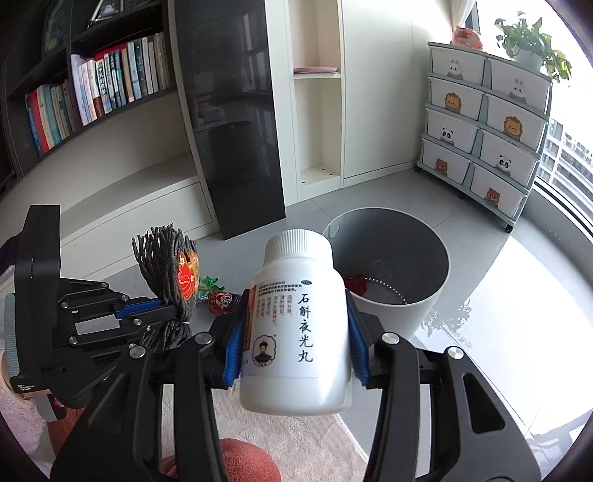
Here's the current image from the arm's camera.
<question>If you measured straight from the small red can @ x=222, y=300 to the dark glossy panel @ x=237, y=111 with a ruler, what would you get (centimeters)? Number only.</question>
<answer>51.7</answer>
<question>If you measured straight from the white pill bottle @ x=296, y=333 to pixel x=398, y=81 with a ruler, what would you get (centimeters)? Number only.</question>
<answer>113.7</answer>
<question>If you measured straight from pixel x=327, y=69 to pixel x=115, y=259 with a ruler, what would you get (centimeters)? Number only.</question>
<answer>102.8</answer>
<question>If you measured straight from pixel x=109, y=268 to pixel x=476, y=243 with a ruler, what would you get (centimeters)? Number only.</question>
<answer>144.6</answer>
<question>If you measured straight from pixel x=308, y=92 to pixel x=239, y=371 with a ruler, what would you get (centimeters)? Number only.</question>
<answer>99.5</answer>
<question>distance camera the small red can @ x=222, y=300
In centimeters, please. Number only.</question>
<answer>53.8</answer>
